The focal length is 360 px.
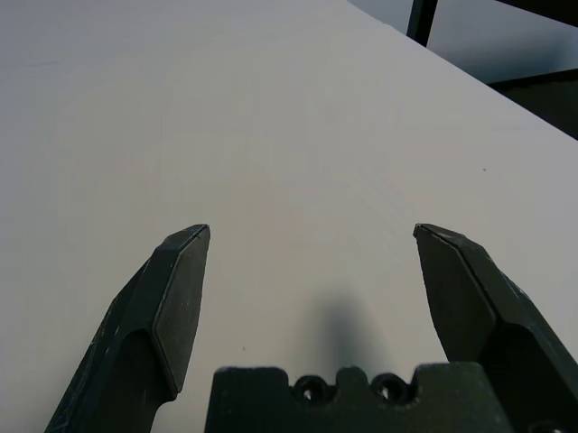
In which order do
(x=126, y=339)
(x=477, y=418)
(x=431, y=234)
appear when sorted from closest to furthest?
1. (x=477, y=418)
2. (x=126, y=339)
3. (x=431, y=234)

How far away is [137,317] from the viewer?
80 millimetres

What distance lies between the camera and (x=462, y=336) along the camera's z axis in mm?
91

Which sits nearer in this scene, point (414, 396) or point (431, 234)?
point (414, 396)

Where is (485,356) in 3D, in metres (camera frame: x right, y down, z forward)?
(0.047, 0.033, 0.083)

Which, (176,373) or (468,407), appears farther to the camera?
(176,373)

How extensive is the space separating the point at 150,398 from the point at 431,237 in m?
0.09

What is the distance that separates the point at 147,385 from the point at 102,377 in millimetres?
15

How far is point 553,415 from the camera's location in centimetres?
6.8

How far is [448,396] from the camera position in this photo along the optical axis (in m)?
0.06

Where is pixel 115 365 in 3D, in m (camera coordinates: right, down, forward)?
(-0.034, 0.030, 0.070)

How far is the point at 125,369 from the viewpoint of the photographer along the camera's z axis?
0.07 metres

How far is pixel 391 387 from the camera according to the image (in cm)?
6.1

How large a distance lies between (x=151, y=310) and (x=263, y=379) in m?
0.04

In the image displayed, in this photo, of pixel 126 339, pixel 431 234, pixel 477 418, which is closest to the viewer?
pixel 477 418

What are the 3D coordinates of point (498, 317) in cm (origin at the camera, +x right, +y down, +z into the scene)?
(4.7, 2.2, 7.8)

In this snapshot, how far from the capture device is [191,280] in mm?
104

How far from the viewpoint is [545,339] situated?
72 mm

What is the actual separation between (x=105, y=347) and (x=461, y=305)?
0.282ft

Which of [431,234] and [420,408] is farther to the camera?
[431,234]

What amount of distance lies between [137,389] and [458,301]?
82 millimetres

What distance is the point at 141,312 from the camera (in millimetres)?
81

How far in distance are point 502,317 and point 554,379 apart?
0.01 m
